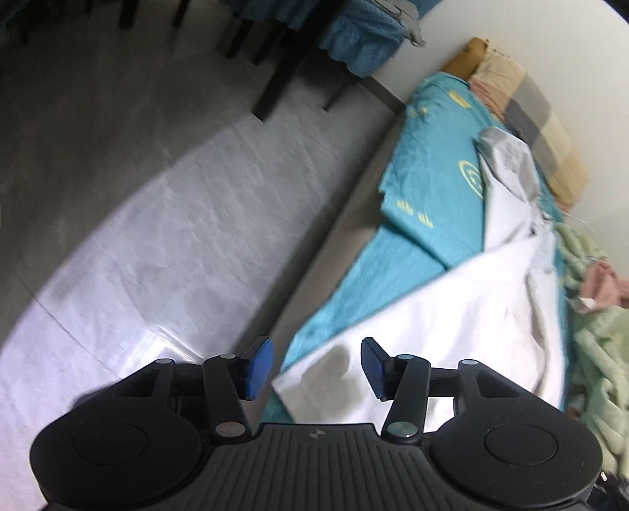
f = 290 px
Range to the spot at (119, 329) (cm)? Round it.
45 centimeters
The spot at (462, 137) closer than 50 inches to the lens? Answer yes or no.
yes
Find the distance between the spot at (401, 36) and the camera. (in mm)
641 millimeters
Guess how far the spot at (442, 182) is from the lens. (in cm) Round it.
36 centimeters
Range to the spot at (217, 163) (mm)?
673 millimeters
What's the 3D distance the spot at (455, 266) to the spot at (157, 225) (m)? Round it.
0.56 meters
